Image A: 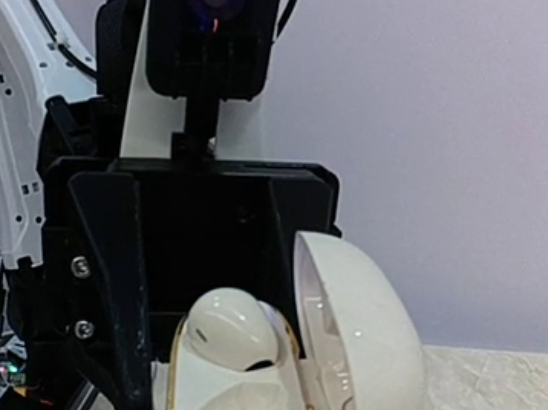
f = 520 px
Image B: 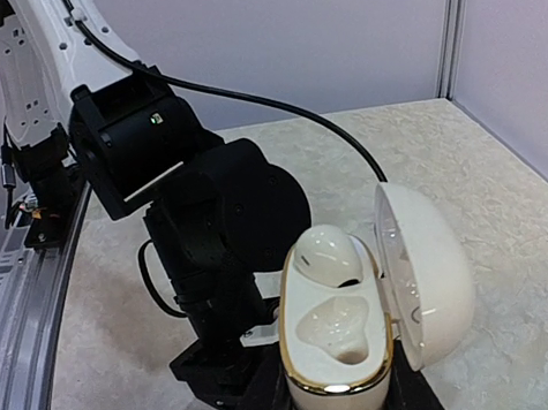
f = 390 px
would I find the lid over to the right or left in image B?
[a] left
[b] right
b
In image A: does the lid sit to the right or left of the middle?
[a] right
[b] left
a
